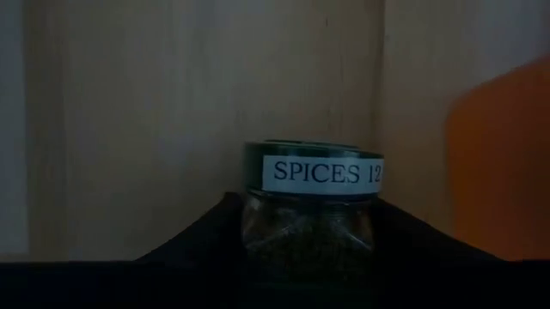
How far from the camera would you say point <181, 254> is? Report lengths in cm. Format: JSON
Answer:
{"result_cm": 6.1}
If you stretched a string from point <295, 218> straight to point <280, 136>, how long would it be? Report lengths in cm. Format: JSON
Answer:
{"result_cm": 4.3}
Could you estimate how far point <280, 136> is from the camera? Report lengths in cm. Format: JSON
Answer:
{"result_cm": 10.9}
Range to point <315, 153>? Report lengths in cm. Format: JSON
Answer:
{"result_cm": 7.0}
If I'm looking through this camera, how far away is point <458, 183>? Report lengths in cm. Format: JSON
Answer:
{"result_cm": 11.4}
